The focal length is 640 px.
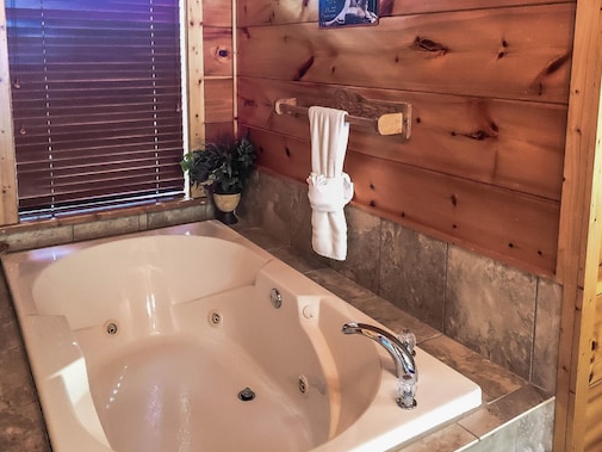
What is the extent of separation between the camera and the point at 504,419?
67.6 inches

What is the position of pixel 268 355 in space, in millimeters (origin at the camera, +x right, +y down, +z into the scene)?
(-129, 519, 2573)

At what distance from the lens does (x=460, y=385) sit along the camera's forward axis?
70.2 inches

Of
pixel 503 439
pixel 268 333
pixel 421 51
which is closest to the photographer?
pixel 503 439

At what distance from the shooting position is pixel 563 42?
1.60m

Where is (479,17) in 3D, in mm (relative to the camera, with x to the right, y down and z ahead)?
(510, -595, 1811)

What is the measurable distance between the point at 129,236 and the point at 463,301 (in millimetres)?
1596

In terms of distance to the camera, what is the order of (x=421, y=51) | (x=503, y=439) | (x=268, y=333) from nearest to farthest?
(x=503, y=439)
(x=421, y=51)
(x=268, y=333)

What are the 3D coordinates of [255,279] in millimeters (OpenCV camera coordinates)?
(-194, 228, 2736)

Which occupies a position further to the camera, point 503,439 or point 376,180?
point 376,180

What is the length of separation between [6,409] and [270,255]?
1.31 metres

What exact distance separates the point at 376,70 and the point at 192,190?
135cm

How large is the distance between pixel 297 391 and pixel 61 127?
1568mm

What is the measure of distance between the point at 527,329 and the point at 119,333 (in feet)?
5.74

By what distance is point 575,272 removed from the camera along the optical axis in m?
1.69

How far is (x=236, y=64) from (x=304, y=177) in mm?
817

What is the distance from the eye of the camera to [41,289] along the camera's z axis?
251cm

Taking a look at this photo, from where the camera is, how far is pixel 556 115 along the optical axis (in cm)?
166

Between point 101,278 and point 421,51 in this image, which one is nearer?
point 421,51

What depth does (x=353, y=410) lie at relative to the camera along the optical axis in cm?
202

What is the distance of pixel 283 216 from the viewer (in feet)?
9.74

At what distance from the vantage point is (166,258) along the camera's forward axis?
9.67ft

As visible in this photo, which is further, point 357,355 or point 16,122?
point 16,122
